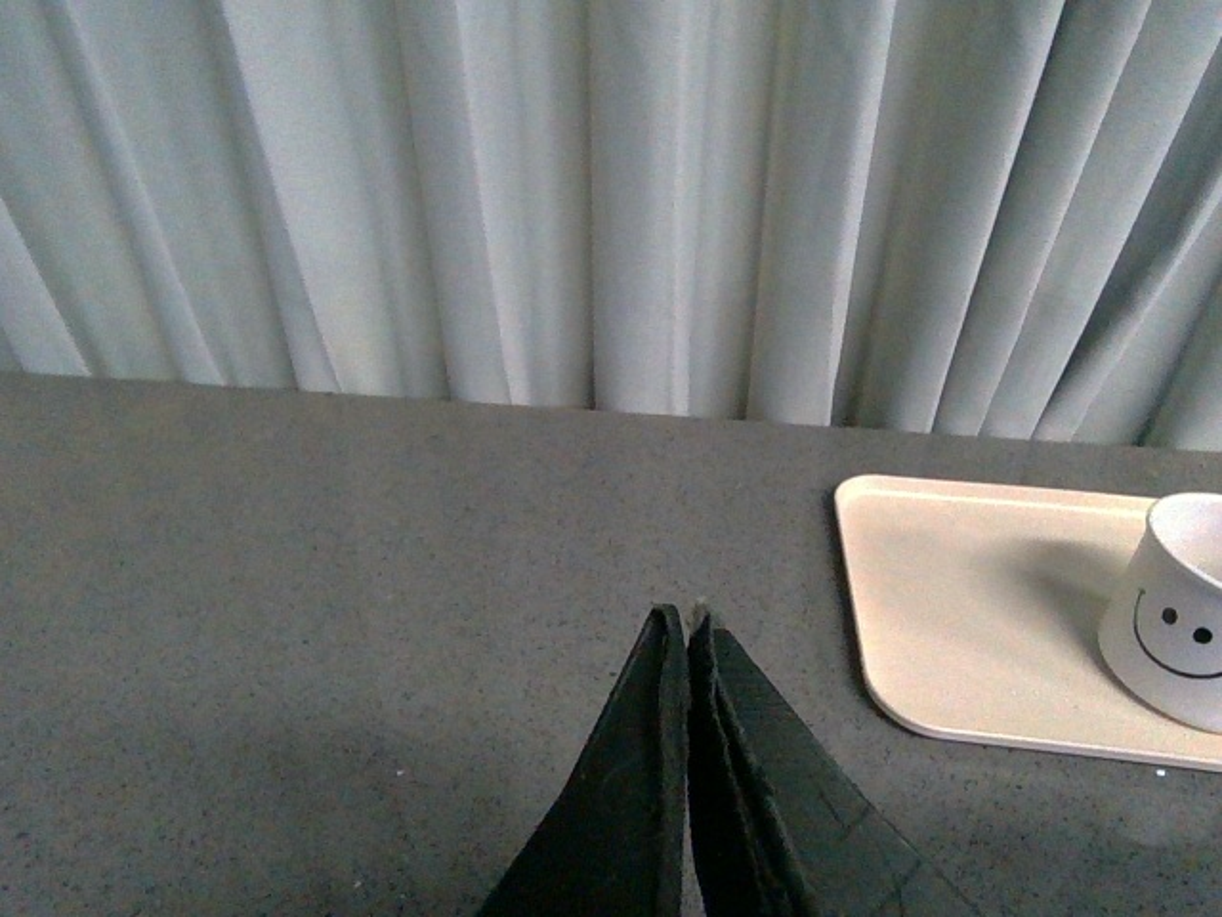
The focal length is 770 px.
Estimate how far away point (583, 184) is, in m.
0.576
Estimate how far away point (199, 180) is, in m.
0.602
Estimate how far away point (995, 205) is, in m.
0.511
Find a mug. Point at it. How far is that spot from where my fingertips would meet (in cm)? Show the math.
Where the fingertips would meet: at (676, 630), depth ≈ 10.2 cm
Mug: at (1159, 629), depth ≈ 36.7 cm
Forward = object depth − fingertip depth = 36.7 − 10.2 = 26.5 cm
Right of the fingertips ≈ 25.9 cm
Down from the fingertips ≈ 5.6 cm
Distance = √(forward² + right² + down²) = √(26.5² + 25.9² + 5.6²) = 37.5 cm
